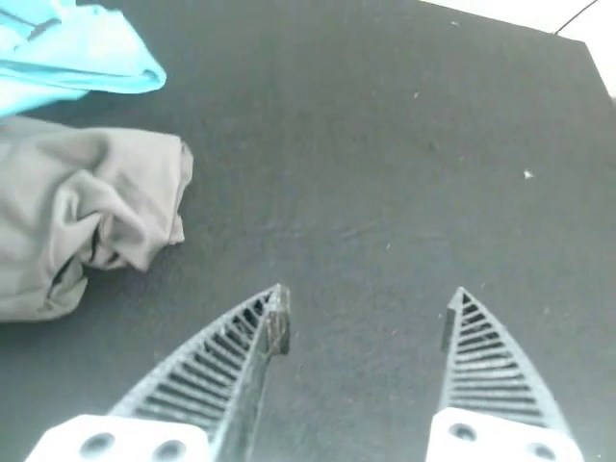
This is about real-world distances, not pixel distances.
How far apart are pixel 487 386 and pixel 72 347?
235 mm

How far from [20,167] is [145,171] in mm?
67

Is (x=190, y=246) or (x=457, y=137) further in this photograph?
(x=457, y=137)

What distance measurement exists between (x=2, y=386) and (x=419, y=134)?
0.342 meters

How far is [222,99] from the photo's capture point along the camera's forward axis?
0.334 metres

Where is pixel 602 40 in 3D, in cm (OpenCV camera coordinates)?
(37.3, -25.0, 56.7)

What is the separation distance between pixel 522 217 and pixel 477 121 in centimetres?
9.9

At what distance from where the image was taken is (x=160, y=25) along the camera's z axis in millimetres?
344

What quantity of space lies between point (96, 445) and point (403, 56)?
1.351 ft

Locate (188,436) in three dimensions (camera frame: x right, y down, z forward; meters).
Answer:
(-0.022, 0.035, 0.075)

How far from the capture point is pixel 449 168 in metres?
0.376

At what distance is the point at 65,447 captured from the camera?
0.072 metres

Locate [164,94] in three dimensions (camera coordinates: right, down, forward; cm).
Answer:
(-11.3, -10.1, 32.1)

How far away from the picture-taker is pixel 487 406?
0.086 m

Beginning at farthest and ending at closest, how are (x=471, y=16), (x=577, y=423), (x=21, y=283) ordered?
(x=471, y=16) → (x=577, y=423) → (x=21, y=283)

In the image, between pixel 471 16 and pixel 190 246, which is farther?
pixel 471 16

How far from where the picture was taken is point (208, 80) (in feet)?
1.107

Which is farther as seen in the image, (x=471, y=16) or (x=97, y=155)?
(x=471, y=16)

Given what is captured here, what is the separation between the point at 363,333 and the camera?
0.298 metres

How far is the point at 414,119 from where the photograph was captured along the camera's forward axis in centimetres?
38.6

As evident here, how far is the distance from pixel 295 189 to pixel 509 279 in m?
0.187

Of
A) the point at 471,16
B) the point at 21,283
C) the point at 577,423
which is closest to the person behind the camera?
the point at 21,283

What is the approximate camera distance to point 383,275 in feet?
1.045
